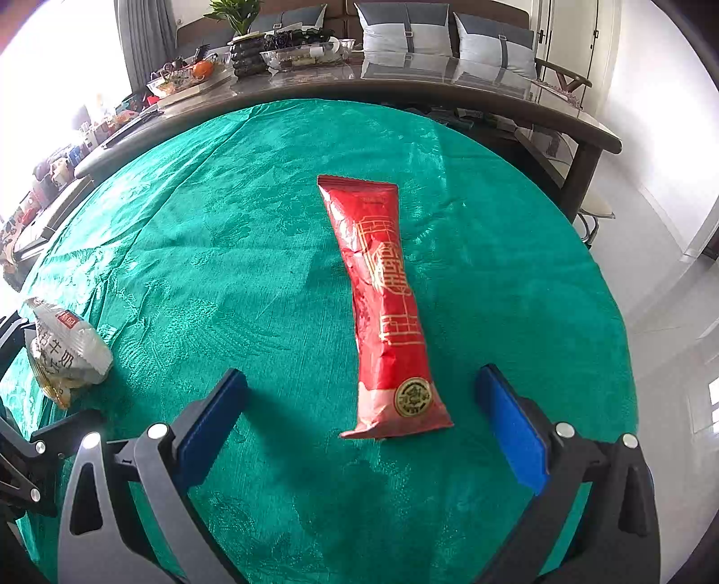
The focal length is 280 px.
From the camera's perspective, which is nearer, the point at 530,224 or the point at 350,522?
the point at 350,522

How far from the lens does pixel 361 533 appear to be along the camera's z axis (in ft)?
0.243

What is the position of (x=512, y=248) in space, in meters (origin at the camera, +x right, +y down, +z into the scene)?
(0.096, -0.031, 0.153)

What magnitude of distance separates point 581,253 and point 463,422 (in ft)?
0.510

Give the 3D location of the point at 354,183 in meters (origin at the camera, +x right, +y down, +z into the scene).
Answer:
(-0.002, -0.059, 0.134)

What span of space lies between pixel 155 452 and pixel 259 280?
104 millimetres

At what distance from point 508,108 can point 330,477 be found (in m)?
0.518

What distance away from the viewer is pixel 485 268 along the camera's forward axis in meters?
0.143

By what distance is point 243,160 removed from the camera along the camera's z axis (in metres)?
0.234

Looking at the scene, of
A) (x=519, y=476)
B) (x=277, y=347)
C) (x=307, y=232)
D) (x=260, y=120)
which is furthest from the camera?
(x=260, y=120)

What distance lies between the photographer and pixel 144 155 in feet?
1.027

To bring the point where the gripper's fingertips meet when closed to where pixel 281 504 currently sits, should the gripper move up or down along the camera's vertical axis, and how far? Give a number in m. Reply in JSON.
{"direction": "down", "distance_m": 0.043}

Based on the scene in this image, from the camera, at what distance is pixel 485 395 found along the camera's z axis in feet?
0.321

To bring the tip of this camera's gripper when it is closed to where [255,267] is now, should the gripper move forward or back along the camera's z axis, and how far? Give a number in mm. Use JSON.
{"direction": "forward", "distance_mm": 20}

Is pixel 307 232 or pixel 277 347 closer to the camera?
pixel 277 347

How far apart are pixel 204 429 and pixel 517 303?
15.2 centimetres

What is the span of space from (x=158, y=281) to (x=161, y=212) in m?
0.094

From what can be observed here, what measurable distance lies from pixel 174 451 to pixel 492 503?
0.373ft

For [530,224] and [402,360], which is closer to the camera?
[402,360]

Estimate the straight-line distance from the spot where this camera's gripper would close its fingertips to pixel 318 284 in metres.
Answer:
0.050

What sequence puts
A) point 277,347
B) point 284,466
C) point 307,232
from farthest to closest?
point 307,232, point 277,347, point 284,466

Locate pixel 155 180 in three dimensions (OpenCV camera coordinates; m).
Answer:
(-0.239, -0.138, 0.238)

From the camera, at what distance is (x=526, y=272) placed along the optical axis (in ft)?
0.465

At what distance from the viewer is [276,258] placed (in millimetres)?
152

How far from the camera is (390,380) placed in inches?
3.33

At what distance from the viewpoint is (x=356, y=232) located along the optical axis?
111 mm

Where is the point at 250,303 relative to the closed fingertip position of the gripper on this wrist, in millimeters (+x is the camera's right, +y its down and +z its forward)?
(-57, -34, 5)
